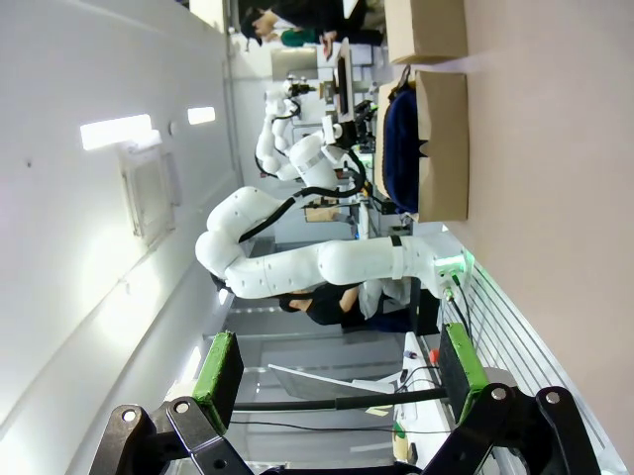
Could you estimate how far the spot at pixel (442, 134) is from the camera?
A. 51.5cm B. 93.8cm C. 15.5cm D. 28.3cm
A. 51.5cm

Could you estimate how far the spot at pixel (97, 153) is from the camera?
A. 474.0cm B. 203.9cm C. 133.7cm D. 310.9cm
B. 203.9cm

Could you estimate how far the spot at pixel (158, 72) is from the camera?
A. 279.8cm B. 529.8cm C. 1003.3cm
A. 279.8cm

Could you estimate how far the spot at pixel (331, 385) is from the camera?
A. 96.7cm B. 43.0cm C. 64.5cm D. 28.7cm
A. 96.7cm

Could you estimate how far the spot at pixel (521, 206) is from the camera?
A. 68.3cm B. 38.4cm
B. 38.4cm

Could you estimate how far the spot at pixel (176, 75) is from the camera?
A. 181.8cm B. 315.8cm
B. 315.8cm

